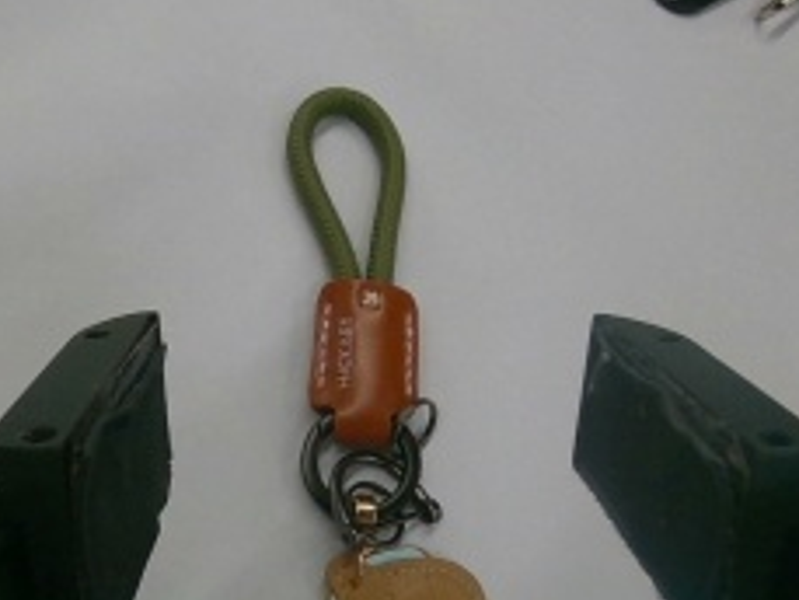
Roughly how long would you say the orange leather key fob at pixel column 368, row 336 is?
41 millimeters

How wide does the hand have to open to take the orange leather key fob at pixel column 368, row 336?
25 millimeters

The orange leather key fob at pixel column 368, row 336 — depth?
179 millimeters

